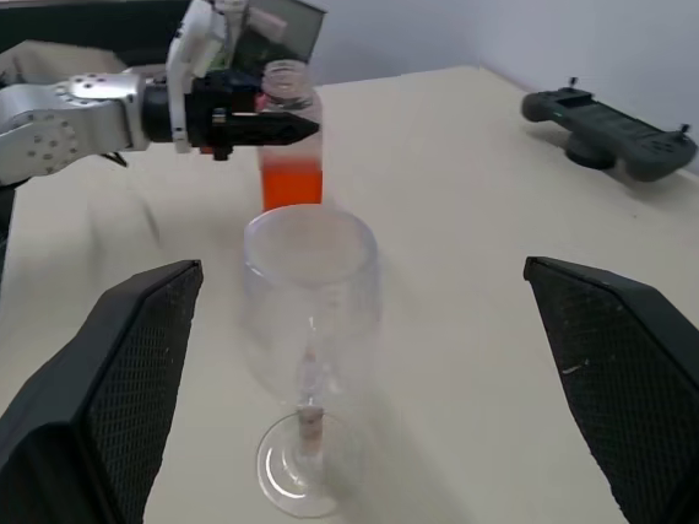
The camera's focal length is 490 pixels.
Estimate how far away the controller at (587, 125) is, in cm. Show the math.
Actual size ≈ 21.1 cm
Opposite edges: (523, 99), (683, 166)
Apparent size = √((683 - 523)² + (166 - 99)²) = 173 px
Distance from the camera = focal length · actual size / apparent size = 490 · 21.1 / 173 = 59.8 cm
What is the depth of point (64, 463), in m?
0.06
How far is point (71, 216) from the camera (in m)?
0.51
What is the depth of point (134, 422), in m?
0.07
